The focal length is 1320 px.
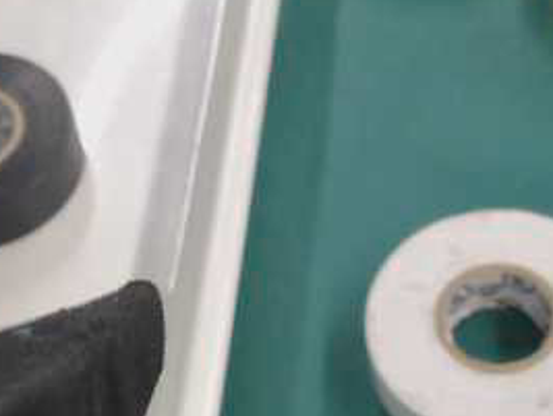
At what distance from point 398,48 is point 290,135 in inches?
2.04

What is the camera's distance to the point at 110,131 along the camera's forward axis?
0.447 meters

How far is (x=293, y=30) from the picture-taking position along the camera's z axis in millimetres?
469

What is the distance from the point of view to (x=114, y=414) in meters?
0.148

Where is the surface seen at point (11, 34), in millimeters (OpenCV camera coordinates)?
(-93, -61, 478)

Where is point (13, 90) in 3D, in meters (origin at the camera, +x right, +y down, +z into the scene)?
(-0.083, -0.037, 0.429)

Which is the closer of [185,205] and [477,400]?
[477,400]

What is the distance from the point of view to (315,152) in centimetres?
43.5

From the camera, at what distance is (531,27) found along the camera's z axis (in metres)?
0.456

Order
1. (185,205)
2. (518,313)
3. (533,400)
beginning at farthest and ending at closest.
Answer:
(185,205)
(518,313)
(533,400)

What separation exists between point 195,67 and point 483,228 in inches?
5.05

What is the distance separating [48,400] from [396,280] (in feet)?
0.851

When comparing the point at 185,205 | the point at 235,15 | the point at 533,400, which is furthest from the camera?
the point at 235,15

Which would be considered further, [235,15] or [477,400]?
[235,15]

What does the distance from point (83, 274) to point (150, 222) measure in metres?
0.027

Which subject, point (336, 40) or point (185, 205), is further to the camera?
point (336, 40)

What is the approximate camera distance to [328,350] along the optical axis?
0.389m

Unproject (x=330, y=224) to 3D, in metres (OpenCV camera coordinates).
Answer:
(0.017, 0.005, 0.417)

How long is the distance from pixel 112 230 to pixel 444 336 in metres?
0.117

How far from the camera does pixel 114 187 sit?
1.422 ft

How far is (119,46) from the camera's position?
1.542ft

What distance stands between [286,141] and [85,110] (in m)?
0.070

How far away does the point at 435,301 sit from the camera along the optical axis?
0.373 m
